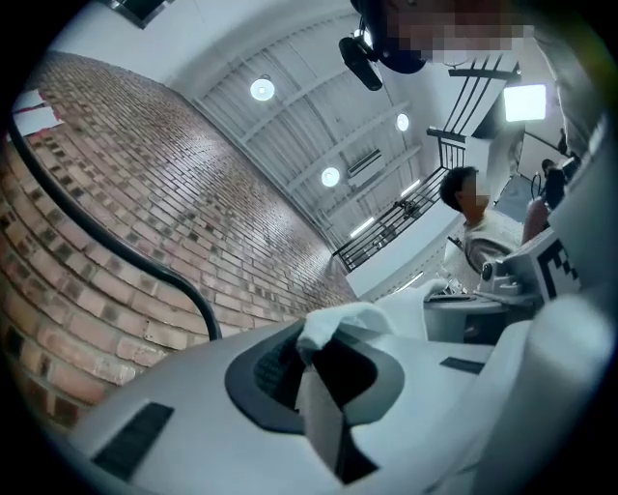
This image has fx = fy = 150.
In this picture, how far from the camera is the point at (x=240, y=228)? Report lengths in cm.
94.5 cm
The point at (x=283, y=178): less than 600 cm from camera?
yes
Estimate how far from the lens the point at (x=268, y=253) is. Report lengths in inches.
41.6 in
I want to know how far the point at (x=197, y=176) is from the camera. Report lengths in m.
0.828 m
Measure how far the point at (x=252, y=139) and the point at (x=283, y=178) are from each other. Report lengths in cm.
140.6 cm
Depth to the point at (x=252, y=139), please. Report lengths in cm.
320.3 cm
